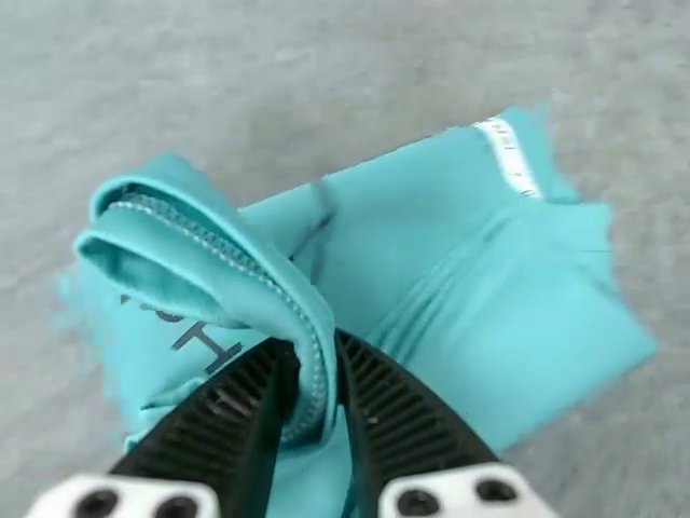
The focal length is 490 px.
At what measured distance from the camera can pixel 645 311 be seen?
0.238 m

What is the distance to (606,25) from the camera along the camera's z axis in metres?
0.264

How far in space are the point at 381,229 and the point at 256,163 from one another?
0.067 metres

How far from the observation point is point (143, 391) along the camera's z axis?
0.171m

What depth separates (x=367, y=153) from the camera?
0.228 m

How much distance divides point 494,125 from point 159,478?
0.616 ft

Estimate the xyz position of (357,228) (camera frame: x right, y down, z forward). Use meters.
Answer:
(0.009, -0.010, 0.189)

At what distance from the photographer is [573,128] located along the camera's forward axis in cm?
24.9

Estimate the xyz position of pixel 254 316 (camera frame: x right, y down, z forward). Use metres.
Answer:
(-0.019, 0.016, 0.121)

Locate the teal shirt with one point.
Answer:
(452, 290)

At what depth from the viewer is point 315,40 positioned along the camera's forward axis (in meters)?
0.233

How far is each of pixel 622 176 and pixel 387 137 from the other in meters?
0.123

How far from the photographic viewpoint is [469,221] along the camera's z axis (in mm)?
197

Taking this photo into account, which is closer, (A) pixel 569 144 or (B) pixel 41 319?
(B) pixel 41 319

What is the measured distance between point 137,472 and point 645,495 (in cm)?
23.6

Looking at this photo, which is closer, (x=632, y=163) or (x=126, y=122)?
(x=126, y=122)

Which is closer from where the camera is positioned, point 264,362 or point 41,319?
point 264,362

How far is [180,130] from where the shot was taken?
0.705 ft
